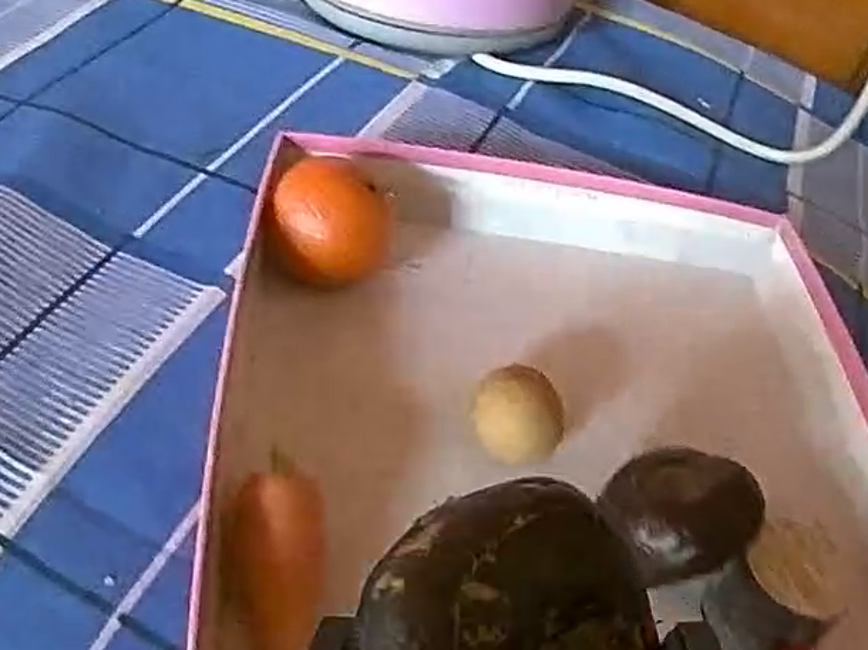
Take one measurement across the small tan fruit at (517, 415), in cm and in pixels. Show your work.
Actual size ≈ 2.5 cm
Edge pixels: (471, 415), (565, 415)
Size in pixels = 565 - 471 = 94 px
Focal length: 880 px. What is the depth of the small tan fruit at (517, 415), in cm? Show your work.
Depth = focal length × actual size / size in pixels = 880 × 2.5 / 94 = 23.4 cm
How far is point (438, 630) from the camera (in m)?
0.096
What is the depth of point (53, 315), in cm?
23.7
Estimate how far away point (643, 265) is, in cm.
31.4
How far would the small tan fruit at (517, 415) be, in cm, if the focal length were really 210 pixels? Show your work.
Depth = focal length × actual size / size in pixels = 210 × 2.5 / 94 = 5.6 cm
